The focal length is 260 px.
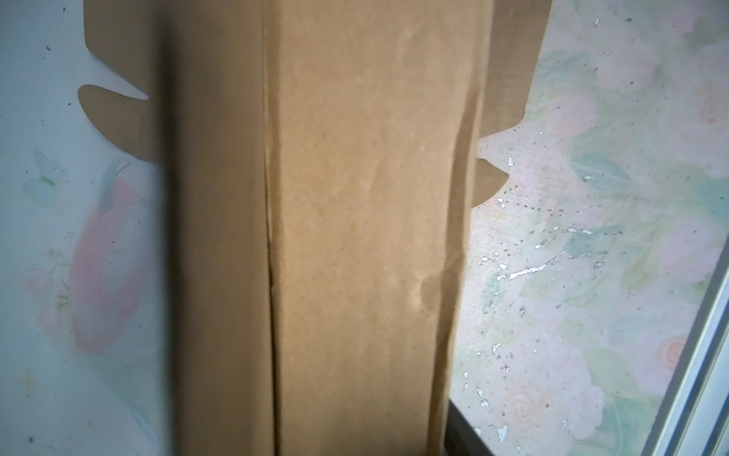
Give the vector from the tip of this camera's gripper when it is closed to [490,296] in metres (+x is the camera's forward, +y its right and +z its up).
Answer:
(0.130, 0.120, 0.012)

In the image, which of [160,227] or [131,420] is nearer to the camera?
[160,227]

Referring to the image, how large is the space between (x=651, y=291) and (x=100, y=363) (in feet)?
1.686

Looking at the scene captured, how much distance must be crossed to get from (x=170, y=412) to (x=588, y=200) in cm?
42.7

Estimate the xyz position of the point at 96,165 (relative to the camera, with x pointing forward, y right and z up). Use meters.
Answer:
(0.235, -0.237, 0.073)

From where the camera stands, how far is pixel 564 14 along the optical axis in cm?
19.9

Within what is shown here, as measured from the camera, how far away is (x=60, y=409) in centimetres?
26.5

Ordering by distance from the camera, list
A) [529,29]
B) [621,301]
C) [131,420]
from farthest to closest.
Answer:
[131,420] → [621,301] → [529,29]

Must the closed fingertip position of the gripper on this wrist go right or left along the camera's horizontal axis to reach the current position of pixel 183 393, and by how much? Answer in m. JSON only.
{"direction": "left", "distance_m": 0.168}

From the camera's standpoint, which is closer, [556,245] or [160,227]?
[556,245]

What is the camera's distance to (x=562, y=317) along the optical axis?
22.2 centimetres

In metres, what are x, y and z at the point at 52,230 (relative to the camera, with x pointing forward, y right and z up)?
(0.245, -0.289, 0.018)

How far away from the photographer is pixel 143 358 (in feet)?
0.829

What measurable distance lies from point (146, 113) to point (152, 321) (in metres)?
0.179

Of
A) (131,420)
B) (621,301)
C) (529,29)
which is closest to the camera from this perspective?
(529,29)

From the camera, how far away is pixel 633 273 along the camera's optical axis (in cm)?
21.5

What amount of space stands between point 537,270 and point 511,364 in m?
0.081

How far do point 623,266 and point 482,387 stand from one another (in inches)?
5.99

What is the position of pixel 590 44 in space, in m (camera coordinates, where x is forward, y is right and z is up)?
(0.200, 0.184, 0.149)

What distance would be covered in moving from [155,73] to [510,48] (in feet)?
0.966

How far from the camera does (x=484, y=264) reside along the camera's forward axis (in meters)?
0.221

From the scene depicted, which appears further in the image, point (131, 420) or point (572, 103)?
point (131, 420)

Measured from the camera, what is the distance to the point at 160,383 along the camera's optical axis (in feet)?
0.834

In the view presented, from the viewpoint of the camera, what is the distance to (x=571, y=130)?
0.207m

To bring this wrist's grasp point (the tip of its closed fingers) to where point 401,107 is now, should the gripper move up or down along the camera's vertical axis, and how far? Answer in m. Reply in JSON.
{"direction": "up", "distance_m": 0.078}

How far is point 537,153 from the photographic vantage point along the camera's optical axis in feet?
0.688

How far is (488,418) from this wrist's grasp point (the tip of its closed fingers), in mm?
211
